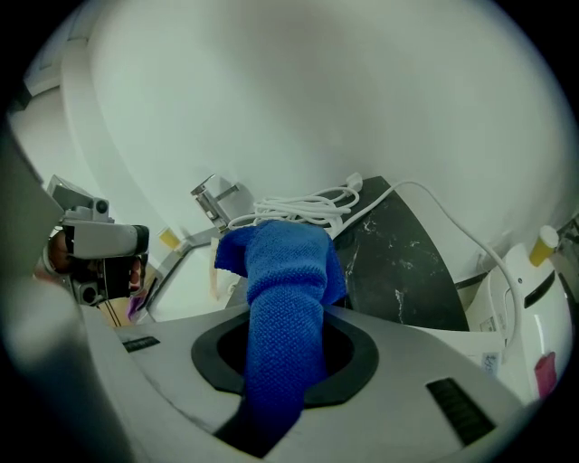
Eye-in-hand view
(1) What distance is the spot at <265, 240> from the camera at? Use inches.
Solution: 3.7 inches from the camera.
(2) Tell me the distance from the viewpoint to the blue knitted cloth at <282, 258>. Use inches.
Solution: About 3.1 inches from the camera.
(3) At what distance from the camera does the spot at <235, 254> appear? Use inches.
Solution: Depth: 4.0 inches.
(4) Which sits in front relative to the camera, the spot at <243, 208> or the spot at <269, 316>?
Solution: The spot at <269, 316>, by the look of it.
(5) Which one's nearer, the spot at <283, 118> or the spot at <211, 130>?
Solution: It's the spot at <283, 118>.
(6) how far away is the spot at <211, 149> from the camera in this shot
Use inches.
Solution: Maybe 15.3 inches.
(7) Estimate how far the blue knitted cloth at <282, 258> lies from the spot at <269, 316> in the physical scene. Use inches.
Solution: Close to 1.3 inches.
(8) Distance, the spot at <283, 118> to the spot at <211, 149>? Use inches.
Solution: I get 10.4 inches.
